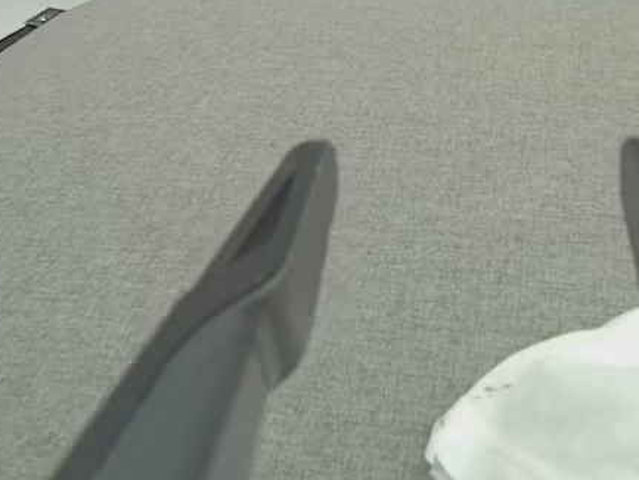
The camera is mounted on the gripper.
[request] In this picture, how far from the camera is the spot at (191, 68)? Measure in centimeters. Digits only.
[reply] 36.4
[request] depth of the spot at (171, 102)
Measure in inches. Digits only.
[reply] 13.5
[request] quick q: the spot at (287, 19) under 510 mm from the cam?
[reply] yep
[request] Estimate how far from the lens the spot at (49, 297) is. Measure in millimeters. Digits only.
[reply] 267
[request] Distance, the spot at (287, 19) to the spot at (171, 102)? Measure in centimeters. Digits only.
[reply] 8.9
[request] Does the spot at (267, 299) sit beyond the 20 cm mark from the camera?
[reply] nope
